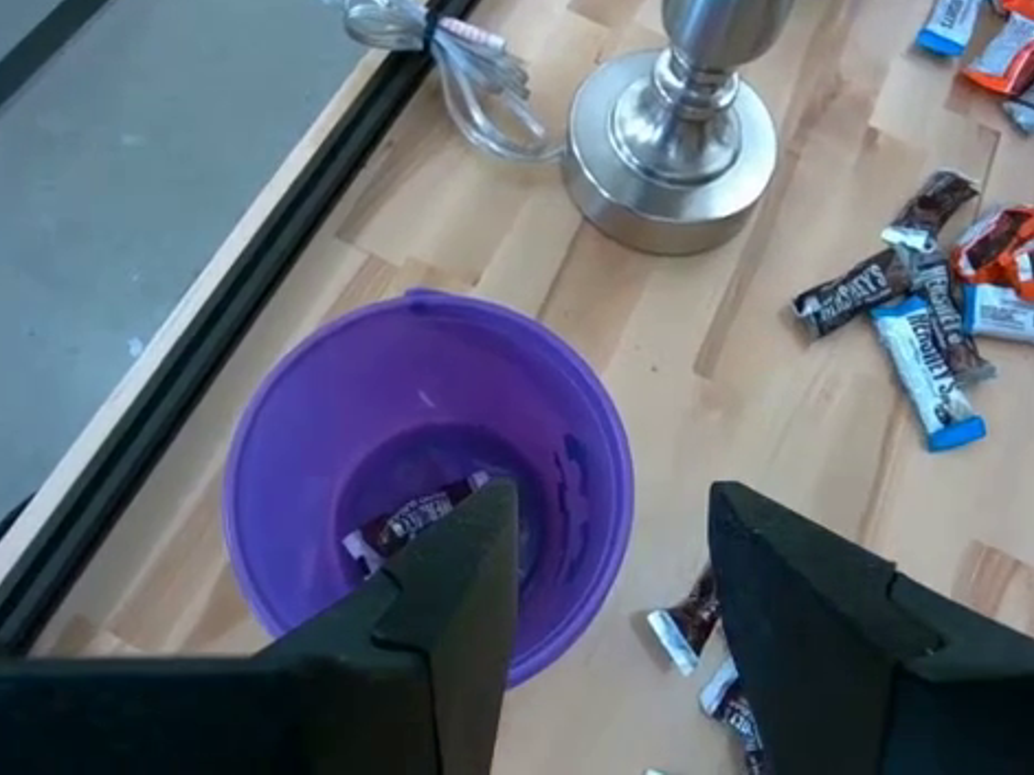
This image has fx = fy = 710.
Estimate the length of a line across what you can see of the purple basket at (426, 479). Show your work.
Actual span ≈ 14.6 cm
Edges: (234, 437), (631, 521)
Span in pixels = sqrt((631 - 234)^2 + (521 - 437)^2) = 406 px
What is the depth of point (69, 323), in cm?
122.3
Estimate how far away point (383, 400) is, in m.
0.339
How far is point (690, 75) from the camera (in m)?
0.361
